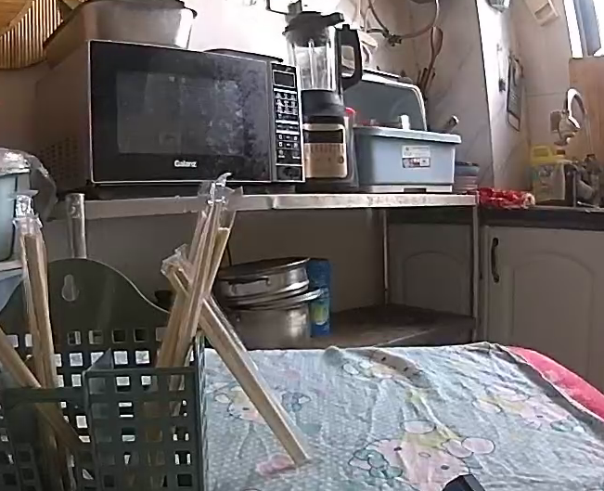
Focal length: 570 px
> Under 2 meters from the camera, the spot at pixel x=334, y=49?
Yes
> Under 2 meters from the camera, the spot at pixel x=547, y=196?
Yes
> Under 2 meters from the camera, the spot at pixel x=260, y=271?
Yes
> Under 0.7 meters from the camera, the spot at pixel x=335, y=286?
No
